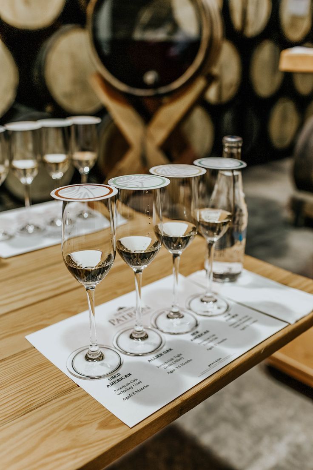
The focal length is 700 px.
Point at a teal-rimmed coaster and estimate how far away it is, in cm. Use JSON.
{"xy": [139, 181], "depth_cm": 79.4}
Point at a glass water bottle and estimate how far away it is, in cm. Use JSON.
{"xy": [238, 222], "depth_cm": 104.4}
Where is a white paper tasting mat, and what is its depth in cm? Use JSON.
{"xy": [163, 365], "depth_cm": 81.2}
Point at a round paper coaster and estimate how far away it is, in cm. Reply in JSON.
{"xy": [84, 193], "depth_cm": 76.1}
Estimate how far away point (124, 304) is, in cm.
95.7
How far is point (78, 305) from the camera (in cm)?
95.3
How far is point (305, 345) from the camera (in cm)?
141.6
